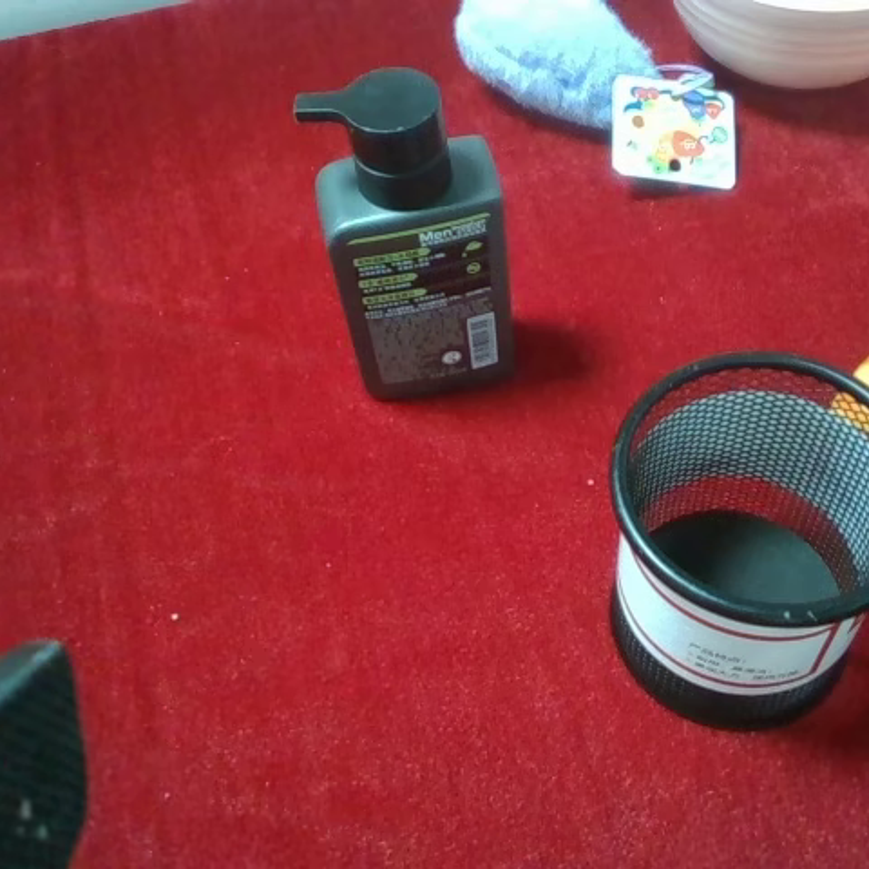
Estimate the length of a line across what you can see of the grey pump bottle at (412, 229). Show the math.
Physical span ≈ 6.2 cm
Edge pixels: (330, 249), (503, 209)
Span in pixels = √((503 − 330)² + (249 − 209)²) = 178 px
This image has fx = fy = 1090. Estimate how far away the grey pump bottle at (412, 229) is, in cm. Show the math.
Distance from the camera = focal length × physical span / span in pixels = 1090 × 6.2 / 178 = 38.0 cm
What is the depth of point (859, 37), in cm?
48.8
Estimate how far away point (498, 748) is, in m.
0.37
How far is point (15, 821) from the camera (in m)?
0.11
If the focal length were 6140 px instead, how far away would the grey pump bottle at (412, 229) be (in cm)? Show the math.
Distance from the camera = focal length × physical span / span in pixels = 6140 × 6.2 / 178 = 213.9 cm
